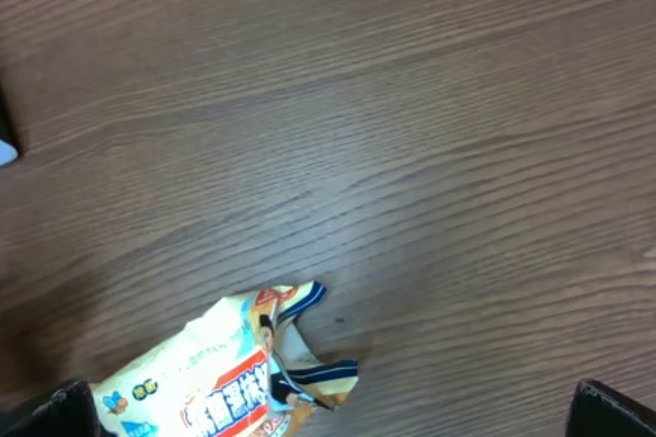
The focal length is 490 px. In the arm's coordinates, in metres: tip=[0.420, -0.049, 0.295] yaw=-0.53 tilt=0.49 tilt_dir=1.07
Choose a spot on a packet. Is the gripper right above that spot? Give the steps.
Packet: pixel (204, 404)
Where the gripper would land: (335, 293)
Error right in the picture: about -0.096 m
Error up in the picture: about -0.079 m
Picture right, in the arm's axes = (cos(yaw), sin(yaw)) = (cos(-0.53), sin(-0.53)) = (0.863, -0.506)
Picture up, in the arm's axes = (-sin(yaw), cos(yaw)) = (0.506, 0.863)
Move = error right * picture right + error up * picture up = -0.096 * (0.863, -0.506) + (-0.079) * (0.506, 0.863) = (-0.123, -0.020) m
New position = tip + move = (0.420, -0.049) + (-0.123, -0.020) = (0.297, -0.069) m
Length of the move = sqrt((-0.123)^2 + (-0.020)^2) = 0.125 m
Lined up (within 0.02 m)? 0.125 >= 0.02, so no
